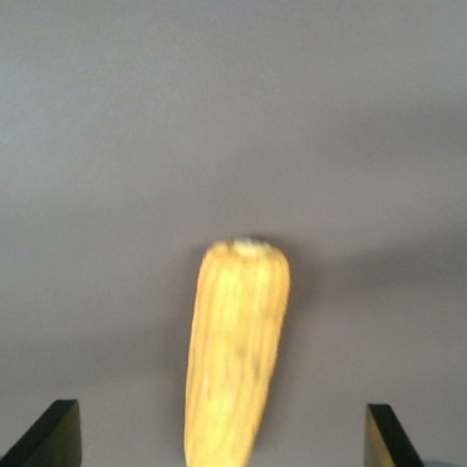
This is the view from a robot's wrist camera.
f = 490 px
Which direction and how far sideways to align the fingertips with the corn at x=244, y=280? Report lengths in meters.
The left/right displacement of the corn at x=244, y=280 relative to the tool tip is 0.004 meters to the right.
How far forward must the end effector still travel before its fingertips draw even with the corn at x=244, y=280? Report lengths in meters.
Looking down the gripper's axis, the fingertips are behind the corn at x=244, y=280 by 0.095 meters.
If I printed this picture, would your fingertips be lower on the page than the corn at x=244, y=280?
Yes.
